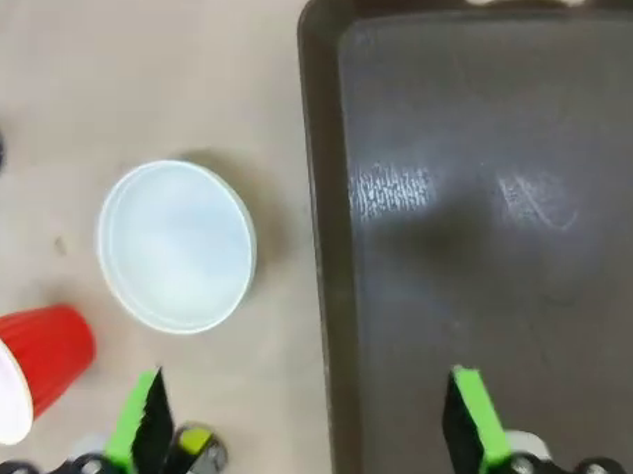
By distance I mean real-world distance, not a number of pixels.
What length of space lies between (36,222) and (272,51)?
25.2 centimetres

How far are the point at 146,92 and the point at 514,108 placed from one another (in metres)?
0.26

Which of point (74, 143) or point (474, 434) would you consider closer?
point (474, 434)

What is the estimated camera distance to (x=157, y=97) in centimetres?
34.6

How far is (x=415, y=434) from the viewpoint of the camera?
0.34 m

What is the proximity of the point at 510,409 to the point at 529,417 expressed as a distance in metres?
0.02

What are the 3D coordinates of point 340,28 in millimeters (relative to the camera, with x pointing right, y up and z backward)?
(16, 133, -303)

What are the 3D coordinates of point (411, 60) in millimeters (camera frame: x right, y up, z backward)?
(60, 111, -299)

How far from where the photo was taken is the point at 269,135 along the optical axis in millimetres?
333

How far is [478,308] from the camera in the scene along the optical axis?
1.038ft

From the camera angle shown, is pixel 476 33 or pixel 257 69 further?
pixel 257 69

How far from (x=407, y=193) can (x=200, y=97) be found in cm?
15.7

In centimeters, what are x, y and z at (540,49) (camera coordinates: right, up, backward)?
(14.1, 11.7, -27.9)

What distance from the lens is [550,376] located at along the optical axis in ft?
1.03

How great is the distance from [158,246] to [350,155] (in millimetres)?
159

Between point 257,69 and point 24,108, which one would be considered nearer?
point 257,69

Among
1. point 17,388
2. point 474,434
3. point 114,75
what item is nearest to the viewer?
point 474,434

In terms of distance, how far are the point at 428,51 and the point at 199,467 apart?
1.089 feet

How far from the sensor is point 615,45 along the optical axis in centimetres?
26.7

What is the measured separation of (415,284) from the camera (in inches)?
12.72

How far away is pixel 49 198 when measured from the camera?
385 millimetres

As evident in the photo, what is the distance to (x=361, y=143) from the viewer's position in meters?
0.32

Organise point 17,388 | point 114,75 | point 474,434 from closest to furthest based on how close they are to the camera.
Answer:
point 474,434
point 17,388
point 114,75
